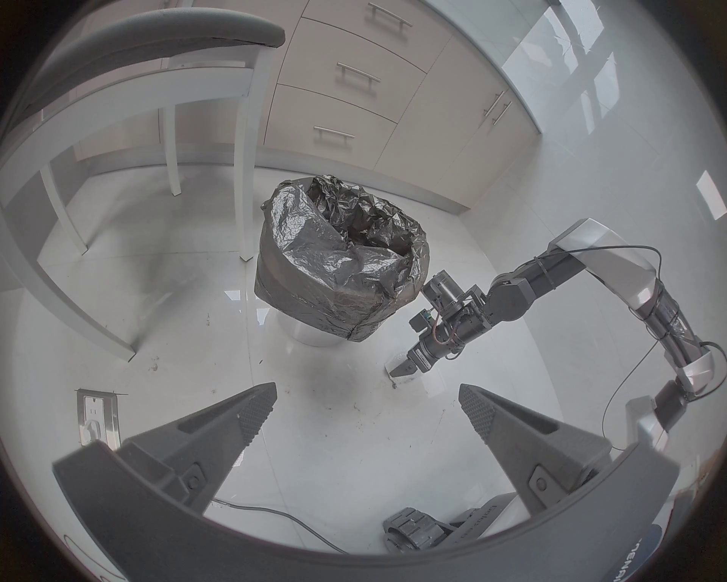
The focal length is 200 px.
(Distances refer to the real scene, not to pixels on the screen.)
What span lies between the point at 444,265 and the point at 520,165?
2.746ft

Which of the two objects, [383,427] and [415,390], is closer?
[383,427]

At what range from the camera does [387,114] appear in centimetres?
56.4

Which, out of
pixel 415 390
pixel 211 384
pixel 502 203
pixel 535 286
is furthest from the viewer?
pixel 502 203

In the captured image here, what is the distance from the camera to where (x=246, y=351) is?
0.334 meters

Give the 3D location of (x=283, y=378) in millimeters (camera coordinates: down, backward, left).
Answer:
(165, -338, 151)

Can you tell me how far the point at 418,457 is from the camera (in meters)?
0.347

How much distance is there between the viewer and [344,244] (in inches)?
9.35

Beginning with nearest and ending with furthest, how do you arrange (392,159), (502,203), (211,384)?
(211,384)
(392,159)
(502,203)

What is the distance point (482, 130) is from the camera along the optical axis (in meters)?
0.662

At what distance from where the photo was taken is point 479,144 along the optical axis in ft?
2.396

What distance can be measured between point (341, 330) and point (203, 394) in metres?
0.284

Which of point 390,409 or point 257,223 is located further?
point 257,223

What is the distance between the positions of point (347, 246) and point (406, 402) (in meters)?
0.377

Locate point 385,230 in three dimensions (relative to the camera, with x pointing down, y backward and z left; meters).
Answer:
(-0.104, -0.326, -0.039)

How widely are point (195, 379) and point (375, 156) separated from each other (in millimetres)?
918

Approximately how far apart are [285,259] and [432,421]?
0.481 meters

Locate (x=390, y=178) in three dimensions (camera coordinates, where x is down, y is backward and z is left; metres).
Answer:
(-0.562, -0.889, -0.137)

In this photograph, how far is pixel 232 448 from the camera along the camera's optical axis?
5.3 cm

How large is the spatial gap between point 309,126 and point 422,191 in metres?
0.705

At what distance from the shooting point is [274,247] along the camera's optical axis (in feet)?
0.646

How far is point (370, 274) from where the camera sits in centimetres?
19.4

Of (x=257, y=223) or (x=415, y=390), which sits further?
(x=257, y=223)
